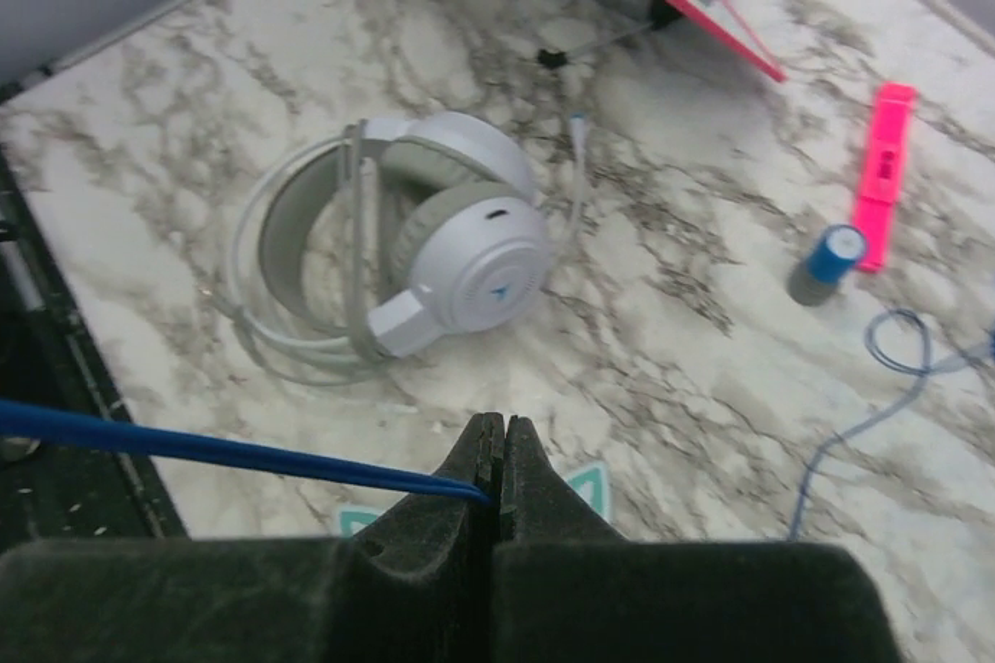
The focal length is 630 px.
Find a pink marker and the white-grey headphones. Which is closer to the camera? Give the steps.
Pink marker: at (897, 94), depth ≈ 47.6 cm
White-grey headphones: at (465, 248), depth ≈ 36.4 cm
Comparison: 36.4 < 47.6
Answer: white-grey headphones
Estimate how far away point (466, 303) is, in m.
0.385
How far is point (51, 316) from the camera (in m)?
0.479
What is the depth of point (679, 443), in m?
0.413
